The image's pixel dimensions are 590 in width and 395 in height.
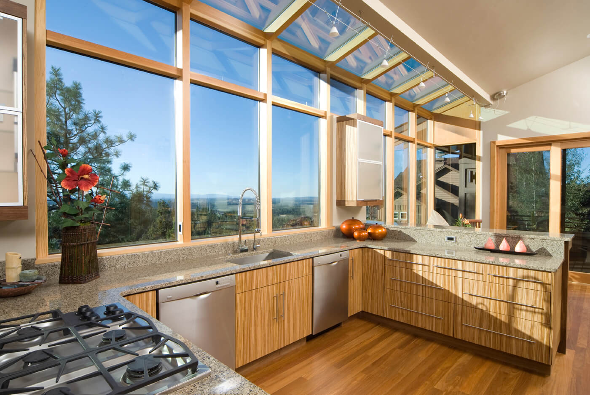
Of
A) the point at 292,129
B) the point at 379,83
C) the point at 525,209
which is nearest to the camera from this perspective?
the point at 292,129

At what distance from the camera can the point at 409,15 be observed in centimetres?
315

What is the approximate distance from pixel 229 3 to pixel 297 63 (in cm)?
114

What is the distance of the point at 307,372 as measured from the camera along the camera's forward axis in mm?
2506

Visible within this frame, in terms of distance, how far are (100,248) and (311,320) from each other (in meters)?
1.84

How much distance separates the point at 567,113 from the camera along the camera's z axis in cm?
523

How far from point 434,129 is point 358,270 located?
432 cm

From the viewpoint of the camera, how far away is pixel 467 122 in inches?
245

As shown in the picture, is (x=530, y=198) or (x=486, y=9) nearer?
(x=486, y=9)

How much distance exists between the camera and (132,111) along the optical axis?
8.31 feet

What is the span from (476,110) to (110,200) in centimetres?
626

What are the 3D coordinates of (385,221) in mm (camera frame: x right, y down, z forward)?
(1466, 393, 5312)

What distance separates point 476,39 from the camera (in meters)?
3.73

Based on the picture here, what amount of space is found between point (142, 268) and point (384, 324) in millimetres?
2474

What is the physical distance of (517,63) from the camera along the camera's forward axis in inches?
183

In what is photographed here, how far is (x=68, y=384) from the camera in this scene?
0.79 meters

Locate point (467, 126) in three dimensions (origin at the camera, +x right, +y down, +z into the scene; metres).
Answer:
(3.29, -1.35, 6.23)

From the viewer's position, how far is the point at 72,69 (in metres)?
2.25

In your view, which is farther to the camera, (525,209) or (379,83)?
(525,209)

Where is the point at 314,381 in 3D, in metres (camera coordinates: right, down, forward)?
(0.14, 1.34, 2.39)

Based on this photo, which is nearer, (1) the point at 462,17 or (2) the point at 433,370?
(2) the point at 433,370

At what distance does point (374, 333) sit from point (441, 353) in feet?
2.06

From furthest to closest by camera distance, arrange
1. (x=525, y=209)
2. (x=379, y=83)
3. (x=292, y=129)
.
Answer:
1. (x=525, y=209)
2. (x=379, y=83)
3. (x=292, y=129)
